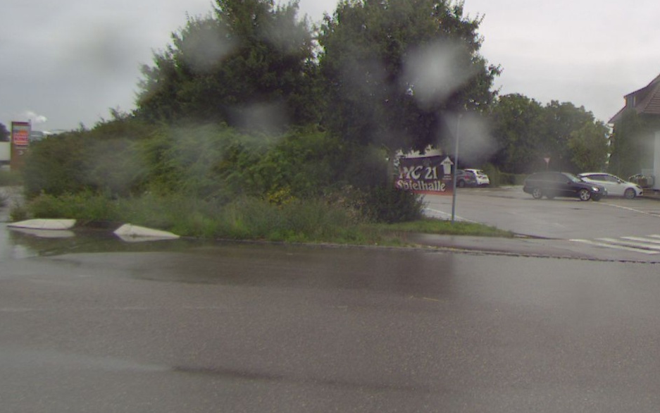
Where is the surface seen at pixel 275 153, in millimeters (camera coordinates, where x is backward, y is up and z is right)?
(-18843, 1360, -1382)

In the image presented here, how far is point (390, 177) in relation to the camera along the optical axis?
701 inches

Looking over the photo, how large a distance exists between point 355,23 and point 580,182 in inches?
812

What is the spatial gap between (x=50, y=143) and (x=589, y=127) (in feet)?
102

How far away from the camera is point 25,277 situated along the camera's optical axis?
8.45m

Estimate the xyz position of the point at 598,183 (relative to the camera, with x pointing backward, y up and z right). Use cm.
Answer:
(-3376, 108, 1363)

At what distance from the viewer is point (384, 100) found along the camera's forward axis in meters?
16.9

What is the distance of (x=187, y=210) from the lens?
13832 millimetres

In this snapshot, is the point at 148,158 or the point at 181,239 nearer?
the point at 181,239

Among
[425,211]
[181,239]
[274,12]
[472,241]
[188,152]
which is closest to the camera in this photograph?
[472,241]

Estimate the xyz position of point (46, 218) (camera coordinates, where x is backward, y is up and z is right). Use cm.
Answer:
(-1444, -19, -530)

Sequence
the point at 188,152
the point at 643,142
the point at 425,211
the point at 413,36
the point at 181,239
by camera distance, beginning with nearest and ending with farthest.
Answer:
the point at 181,239, the point at 413,36, the point at 425,211, the point at 188,152, the point at 643,142

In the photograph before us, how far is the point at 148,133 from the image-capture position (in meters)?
23.9

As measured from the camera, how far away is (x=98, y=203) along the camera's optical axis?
14.8 m

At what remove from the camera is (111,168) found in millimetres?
21359

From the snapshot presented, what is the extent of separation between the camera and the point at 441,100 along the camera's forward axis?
1602cm

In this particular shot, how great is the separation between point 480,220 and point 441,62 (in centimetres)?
377

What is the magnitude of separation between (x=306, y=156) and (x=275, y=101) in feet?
7.63

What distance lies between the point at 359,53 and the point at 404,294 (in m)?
5.67

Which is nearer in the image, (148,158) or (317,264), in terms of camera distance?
(317,264)

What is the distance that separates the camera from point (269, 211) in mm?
13788

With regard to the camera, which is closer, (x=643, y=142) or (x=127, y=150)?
(x=127, y=150)

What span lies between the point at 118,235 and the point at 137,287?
733 cm
